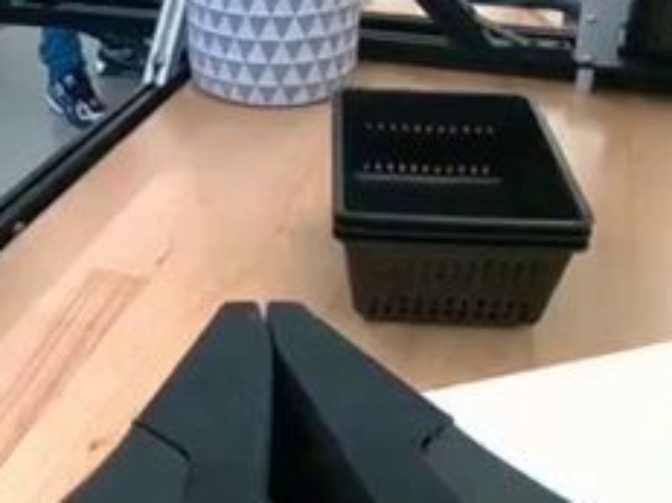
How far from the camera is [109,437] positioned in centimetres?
38.5

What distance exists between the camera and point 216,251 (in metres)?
0.522

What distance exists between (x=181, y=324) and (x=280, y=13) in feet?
0.978

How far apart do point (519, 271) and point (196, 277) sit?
16.5cm

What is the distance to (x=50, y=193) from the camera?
0.576 metres

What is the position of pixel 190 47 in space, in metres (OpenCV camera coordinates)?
(-0.117, -0.161, 0.729)

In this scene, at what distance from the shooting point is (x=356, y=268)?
448 millimetres

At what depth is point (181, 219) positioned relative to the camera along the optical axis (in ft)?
1.815

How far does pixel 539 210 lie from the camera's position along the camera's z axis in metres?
0.504

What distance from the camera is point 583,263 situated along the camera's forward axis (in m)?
0.533

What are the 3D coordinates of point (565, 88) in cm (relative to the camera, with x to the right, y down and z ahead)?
(17.2, -12.7, 75.8)

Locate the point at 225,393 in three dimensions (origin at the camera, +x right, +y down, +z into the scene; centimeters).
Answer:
(-1.0, 1.2, 8.3)

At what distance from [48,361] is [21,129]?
2.452 meters

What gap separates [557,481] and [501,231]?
0.109 metres

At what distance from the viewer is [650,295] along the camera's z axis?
0.506 meters

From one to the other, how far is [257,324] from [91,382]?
332 millimetres

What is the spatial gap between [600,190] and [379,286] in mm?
215

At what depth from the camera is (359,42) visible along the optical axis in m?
0.804
